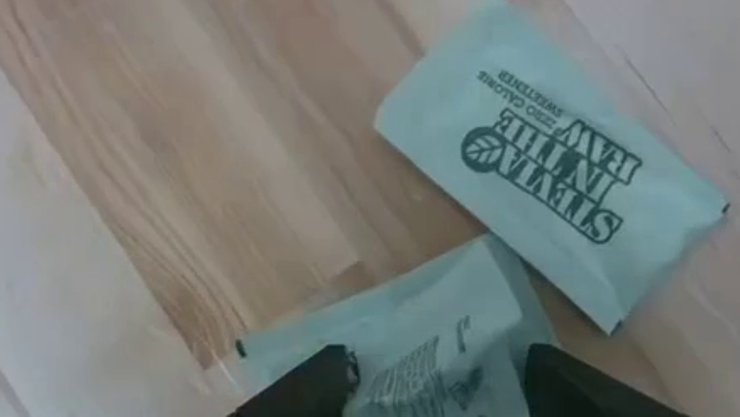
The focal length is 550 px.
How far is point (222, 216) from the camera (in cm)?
12.0
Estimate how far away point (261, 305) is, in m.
0.119
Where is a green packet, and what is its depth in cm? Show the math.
Pixel: (498, 117)
Endpoints: (430, 53), (667, 270)
Span in the image = √((667 − 430)² + (270 − 53)²) = 321 px
True span ≈ 6.3 cm
Distance = focal length × true span / span in the image = 550 × 6.3 / 321 = 10.8 cm
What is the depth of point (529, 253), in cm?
10.7
